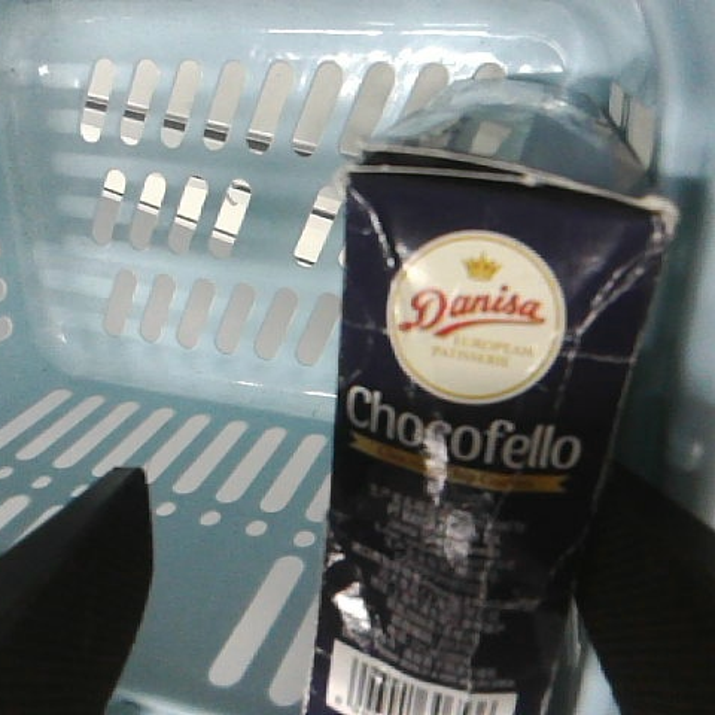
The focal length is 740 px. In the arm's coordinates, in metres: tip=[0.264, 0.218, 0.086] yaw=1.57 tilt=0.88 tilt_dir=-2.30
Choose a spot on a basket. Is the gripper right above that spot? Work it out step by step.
Basket: at (107, 298)
Where the gripper would land: (359, 515)
Gap right in the picture ≈ -0.201 m
Gap up in the picture ≈ 0.074 m
Picture right, in the arm's axes = (cos(yaw), sin(yaw)) = (cos(1.57), sin(1.57)) = (0.001, 1.000)
Picture up, in the arm's axes = (-sin(yaw), cos(yaw)) = (-1.000, 0.001)
Move = gap right × picture right + gap up × picture up = -0.201 × (0.001, 1.000) + 0.074 × (-1.000, 0.001) = (-0.074, -0.201) m
New position = tip + move = (0.264, 0.218) + (-0.074, -0.201) = (0.190, 0.017) m
Distance to move = √((-0.074)² + (-0.201)²) = 0.214 m
Lined up (within 0.02 m)? 0.214 ≥ 0.02, so no
